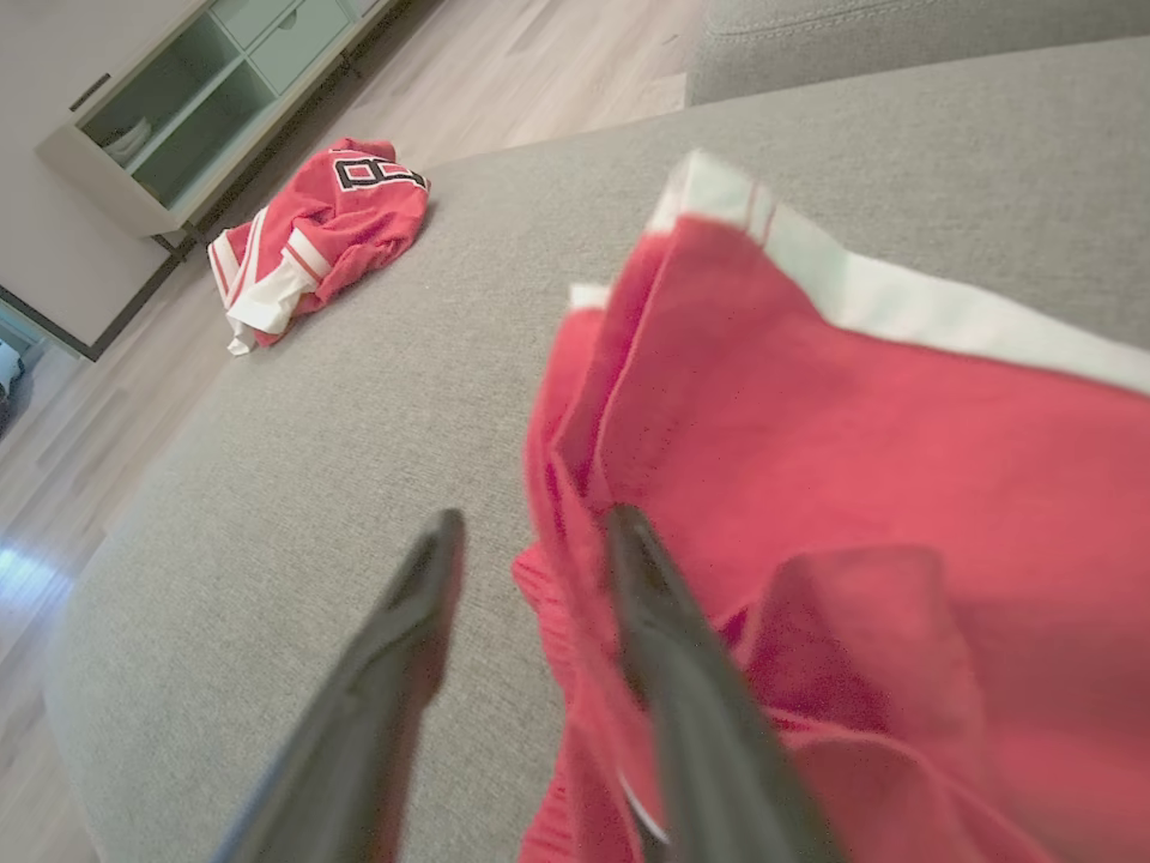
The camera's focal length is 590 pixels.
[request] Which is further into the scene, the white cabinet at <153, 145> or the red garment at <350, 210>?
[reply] the white cabinet
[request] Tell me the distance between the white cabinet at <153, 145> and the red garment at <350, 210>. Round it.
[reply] 184cm
